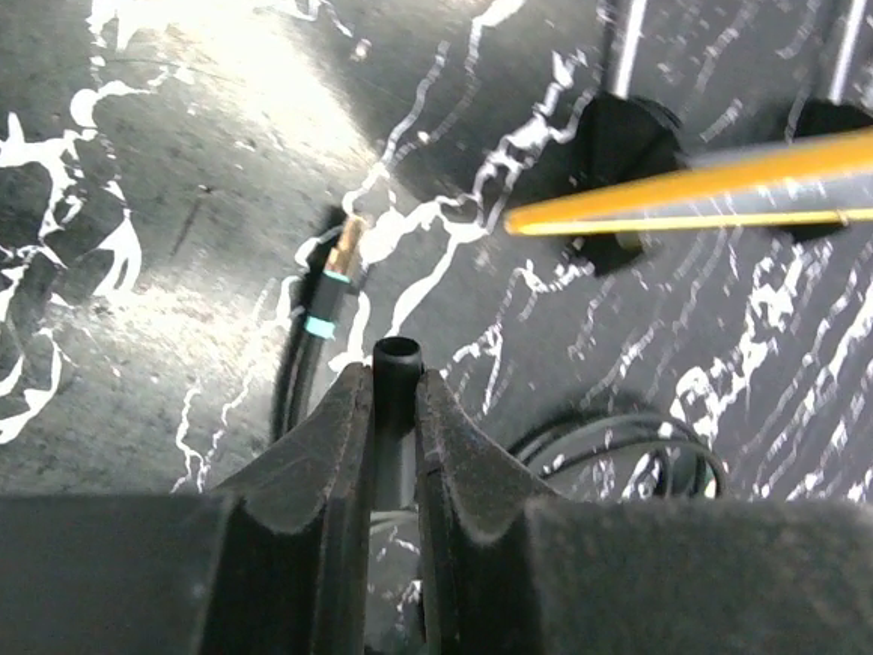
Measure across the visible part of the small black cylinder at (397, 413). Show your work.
Physical span: about 3.9 cm
Edge pixels: (396, 509), (398, 338)
Span in the image = sqrt((398 - 396)^2 + (509 - 338)^2) = 171 px
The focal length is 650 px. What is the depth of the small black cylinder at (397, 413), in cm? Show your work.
Depth = focal length * physical span / span in the image = 650 * 3.9 / 171 = 14.8 cm
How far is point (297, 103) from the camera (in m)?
0.205
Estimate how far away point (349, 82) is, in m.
0.211
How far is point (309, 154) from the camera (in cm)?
21.2
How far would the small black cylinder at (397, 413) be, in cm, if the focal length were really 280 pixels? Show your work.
Depth = focal length * physical span / span in the image = 280 * 3.9 / 171 = 6.4 cm
